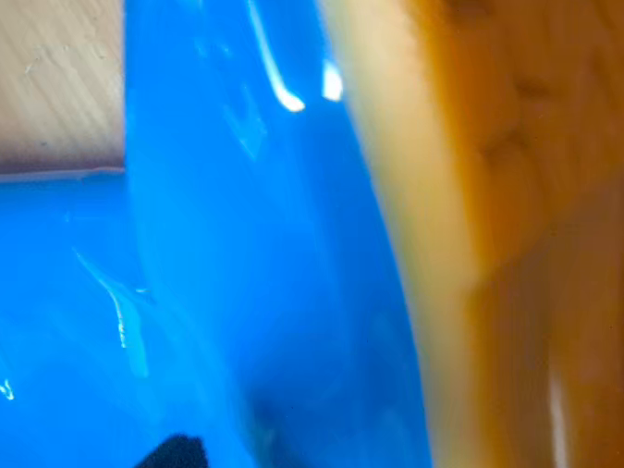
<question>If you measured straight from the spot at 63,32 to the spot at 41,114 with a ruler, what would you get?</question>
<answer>2.9 centimeters</answer>
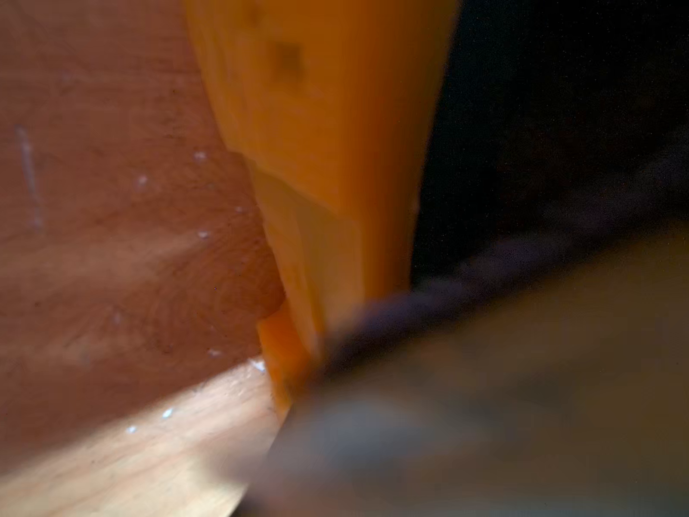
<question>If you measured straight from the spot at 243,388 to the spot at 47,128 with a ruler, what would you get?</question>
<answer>9.3 centimeters</answer>
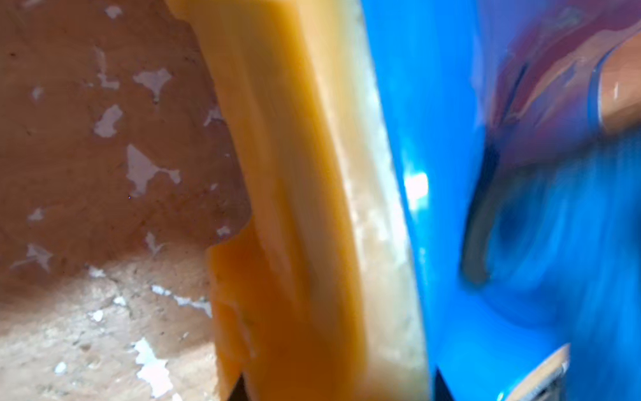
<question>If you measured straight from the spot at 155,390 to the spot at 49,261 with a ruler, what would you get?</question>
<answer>5.2 centimeters</answer>
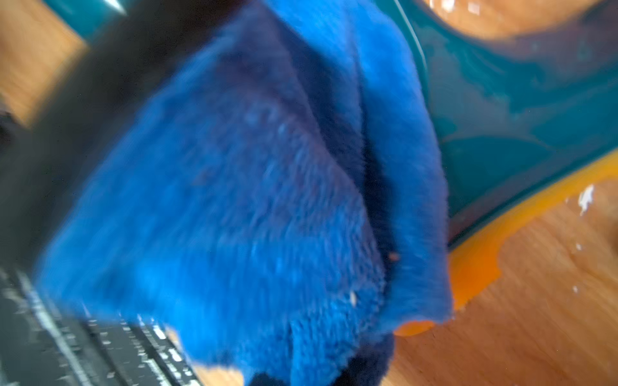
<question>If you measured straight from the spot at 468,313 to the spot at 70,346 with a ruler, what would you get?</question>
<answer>30.8 centimeters</answer>
